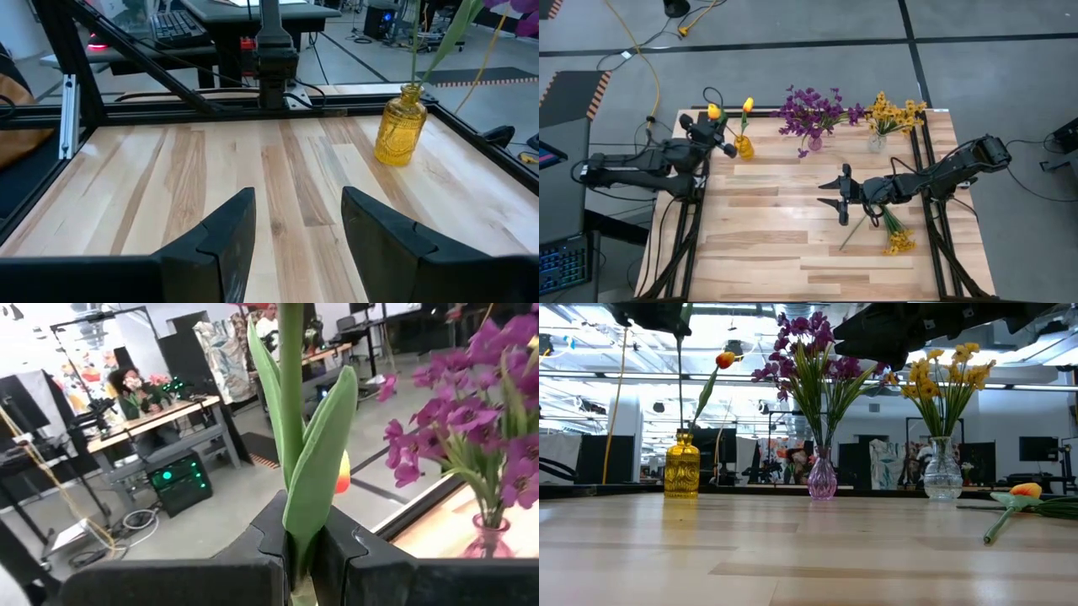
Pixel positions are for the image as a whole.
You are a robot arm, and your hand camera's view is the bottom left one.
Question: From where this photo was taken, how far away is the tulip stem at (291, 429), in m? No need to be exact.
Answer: I'd say 0.08 m.

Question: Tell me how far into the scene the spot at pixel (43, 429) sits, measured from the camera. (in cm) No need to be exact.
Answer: Its depth is about 223 cm.

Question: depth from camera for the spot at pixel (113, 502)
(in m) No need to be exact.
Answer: Estimated at 3.09 m.

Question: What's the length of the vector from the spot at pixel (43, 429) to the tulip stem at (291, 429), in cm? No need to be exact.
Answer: Just about 288 cm.

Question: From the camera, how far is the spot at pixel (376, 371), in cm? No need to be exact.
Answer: Depth: 466 cm.

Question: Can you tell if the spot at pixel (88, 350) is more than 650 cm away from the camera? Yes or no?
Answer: no

